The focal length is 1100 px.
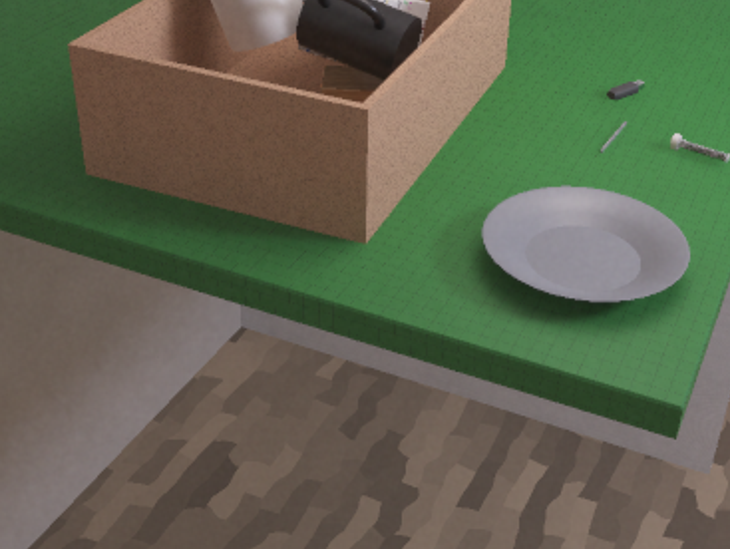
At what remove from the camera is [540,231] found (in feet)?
2.934

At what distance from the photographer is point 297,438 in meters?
1.931

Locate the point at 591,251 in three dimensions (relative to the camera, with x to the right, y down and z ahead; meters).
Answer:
(0.182, -0.018, 0.872)

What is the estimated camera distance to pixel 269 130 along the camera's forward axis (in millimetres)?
861

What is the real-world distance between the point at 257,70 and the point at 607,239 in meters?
0.438

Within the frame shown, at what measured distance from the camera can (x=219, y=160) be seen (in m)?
0.897

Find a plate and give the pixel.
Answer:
(585,243)

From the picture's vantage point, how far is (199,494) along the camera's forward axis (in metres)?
1.825

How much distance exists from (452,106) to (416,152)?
9.3cm

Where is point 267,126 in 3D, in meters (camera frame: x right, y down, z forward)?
(-0.076, -0.115, 0.860)

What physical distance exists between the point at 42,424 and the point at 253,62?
2.542 feet

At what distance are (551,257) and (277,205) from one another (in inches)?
8.90

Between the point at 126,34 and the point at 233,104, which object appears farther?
the point at 126,34

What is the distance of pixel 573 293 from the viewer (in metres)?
0.810

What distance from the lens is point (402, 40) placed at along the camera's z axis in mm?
970

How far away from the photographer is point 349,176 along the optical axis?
0.854 metres
